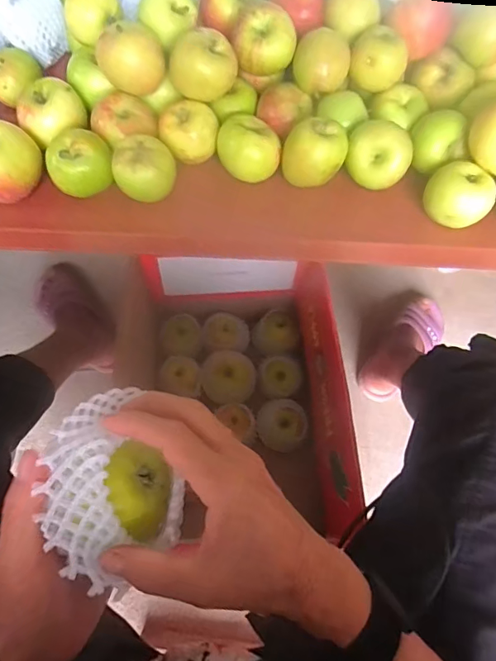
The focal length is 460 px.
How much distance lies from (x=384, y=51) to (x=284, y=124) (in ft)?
0.39

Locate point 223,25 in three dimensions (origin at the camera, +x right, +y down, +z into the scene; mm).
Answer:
(-26, -323, 491)

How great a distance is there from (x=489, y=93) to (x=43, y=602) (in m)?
0.56

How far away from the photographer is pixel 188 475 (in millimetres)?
236

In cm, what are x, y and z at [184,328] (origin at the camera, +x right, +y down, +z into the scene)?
(-11.1, -0.4, 81.2)

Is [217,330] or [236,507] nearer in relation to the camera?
[236,507]

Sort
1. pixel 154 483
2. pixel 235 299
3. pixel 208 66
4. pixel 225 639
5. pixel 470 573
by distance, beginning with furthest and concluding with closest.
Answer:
pixel 235 299 > pixel 225 639 > pixel 208 66 > pixel 470 573 > pixel 154 483

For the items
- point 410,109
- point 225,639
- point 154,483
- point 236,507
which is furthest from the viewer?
point 225,639

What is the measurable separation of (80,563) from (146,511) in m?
0.04

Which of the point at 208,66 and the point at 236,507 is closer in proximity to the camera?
the point at 236,507

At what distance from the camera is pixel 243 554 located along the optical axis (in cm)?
23.0

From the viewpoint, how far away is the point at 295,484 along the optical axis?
73.7 centimetres

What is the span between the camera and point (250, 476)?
24.3cm

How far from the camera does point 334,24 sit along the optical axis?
48.9 cm

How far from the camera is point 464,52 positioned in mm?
495

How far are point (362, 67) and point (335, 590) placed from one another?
472 millimetres

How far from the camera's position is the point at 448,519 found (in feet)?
1.19

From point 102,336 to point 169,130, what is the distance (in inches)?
16.54

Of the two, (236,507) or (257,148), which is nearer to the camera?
(236,507)

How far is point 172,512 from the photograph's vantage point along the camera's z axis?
245 millimetres

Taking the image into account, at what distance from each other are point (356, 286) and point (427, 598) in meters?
0.65

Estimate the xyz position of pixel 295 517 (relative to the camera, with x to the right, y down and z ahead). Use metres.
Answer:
(0.026, 0.101, 0.251)

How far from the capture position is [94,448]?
240 millimetres
